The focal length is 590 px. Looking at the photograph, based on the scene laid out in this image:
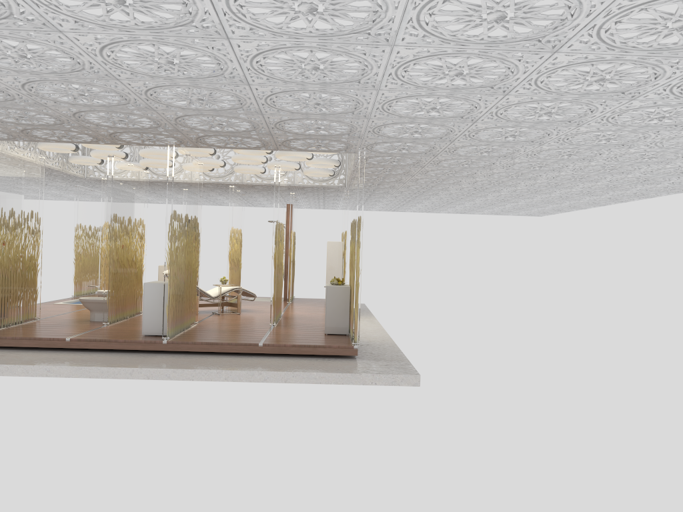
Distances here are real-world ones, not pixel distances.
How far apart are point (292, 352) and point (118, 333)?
253 centimetres

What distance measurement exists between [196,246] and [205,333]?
146cm

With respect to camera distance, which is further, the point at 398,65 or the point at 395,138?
the point at 395,138

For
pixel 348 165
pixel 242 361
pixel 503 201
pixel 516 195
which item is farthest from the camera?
pixel 503 201

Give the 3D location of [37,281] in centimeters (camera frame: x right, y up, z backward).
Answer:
(-479, -40, -930)

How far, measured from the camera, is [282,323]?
9.98 m

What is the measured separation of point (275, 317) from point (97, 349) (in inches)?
109

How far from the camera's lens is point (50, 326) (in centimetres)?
877

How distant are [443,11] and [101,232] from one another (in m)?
10.0

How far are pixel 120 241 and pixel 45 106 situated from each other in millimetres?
3043

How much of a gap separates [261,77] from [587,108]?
3.34 meters

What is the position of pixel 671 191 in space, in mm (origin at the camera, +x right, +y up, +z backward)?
(7204, 1406, -12920)

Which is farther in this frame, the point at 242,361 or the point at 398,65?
the point at 242,361

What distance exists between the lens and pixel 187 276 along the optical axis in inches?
343

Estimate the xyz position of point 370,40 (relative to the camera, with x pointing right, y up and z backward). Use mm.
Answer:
(214, 1590, -4359)

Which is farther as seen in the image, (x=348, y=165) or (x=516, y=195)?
(x=516, y=195)

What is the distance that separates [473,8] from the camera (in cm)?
374

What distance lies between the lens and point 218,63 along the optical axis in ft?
16.5

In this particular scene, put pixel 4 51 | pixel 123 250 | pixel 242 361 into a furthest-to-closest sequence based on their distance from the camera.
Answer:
pixel 123 250, pixel 242 361, pixel 4 51

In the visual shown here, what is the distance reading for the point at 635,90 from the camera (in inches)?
213

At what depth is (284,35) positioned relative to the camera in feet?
14.2

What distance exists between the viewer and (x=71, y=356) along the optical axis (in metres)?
7.33

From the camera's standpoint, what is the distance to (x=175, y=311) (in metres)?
8.04
